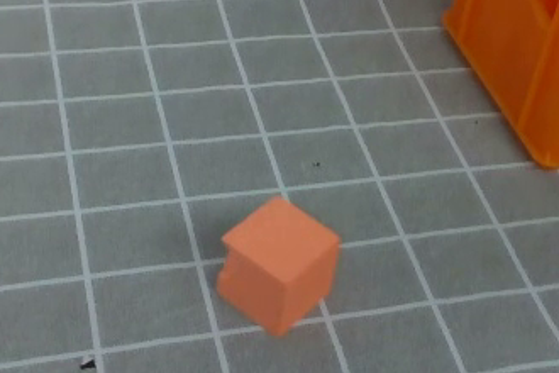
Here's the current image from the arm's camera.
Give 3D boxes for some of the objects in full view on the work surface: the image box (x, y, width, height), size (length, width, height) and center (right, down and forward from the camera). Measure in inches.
1. orange cube: [217, 198, 123, 138]; [1.6, 1.5, 1.5]; [0.0, 1.5, 17.9] in

